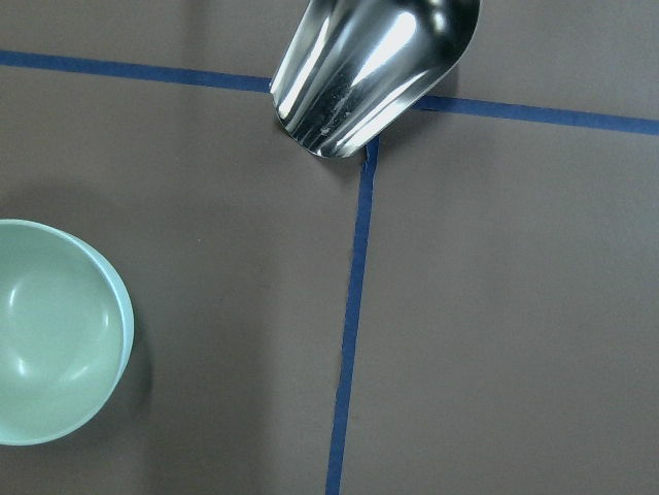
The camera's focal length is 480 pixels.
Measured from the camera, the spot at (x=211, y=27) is 0.325 m away.
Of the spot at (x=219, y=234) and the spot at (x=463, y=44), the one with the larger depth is the spot at (x=219, y=234).
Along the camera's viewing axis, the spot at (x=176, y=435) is 0.343 m out.
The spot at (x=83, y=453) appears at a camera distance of 0.346 m.
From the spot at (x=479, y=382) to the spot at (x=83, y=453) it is 0.290 m.
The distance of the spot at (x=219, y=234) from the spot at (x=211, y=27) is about 0.141 m.
